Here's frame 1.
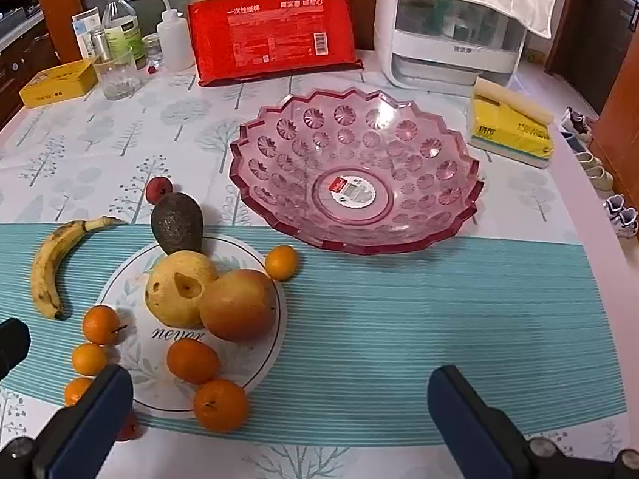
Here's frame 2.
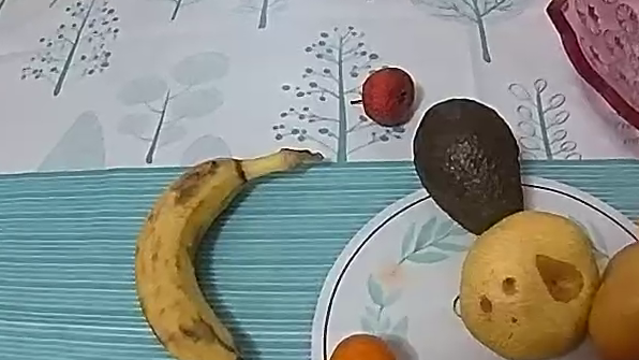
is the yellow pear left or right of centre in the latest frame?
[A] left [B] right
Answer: [B]
